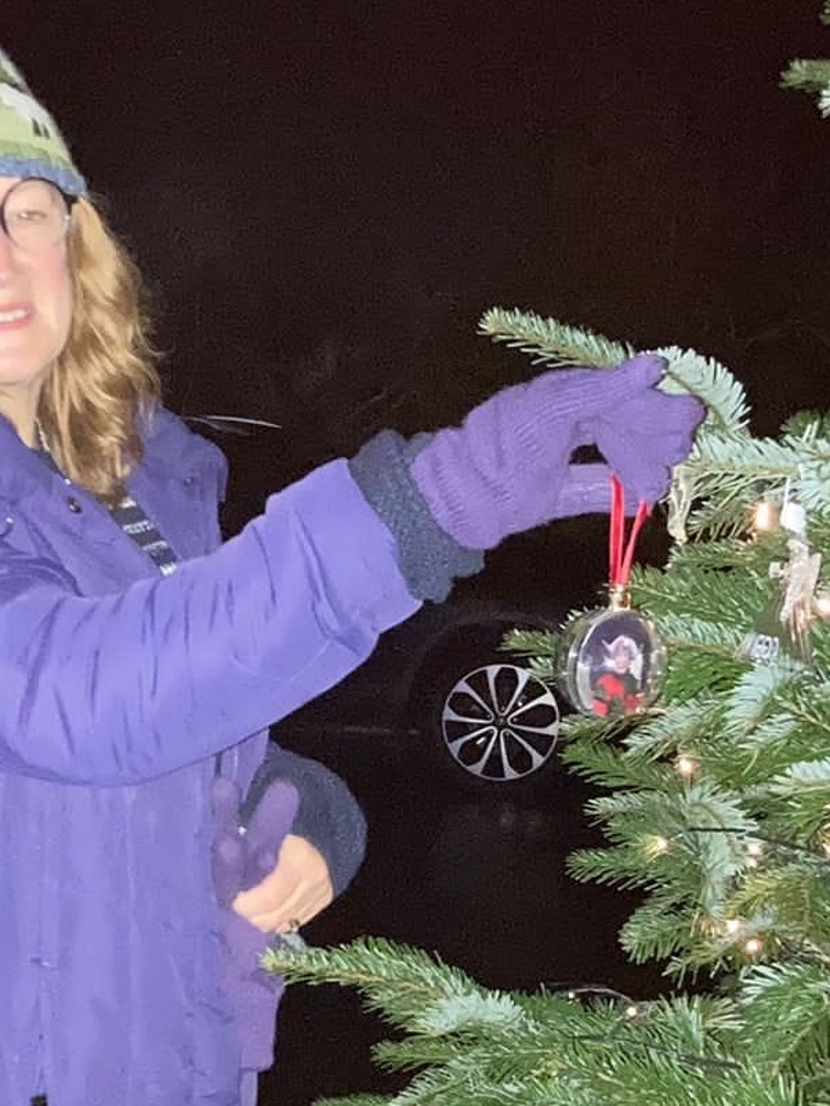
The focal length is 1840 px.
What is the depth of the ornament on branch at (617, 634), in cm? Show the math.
Edges: (645, 506), (581, 717)
True span ≈ 23.3 cm
Span in the image = sqrt((645 - 581)^2 + (717 - 506)^2) = 220 px
Depth = focal length * true span / span in the image = 1840 * 23.3 / 220 = 194.9 cm
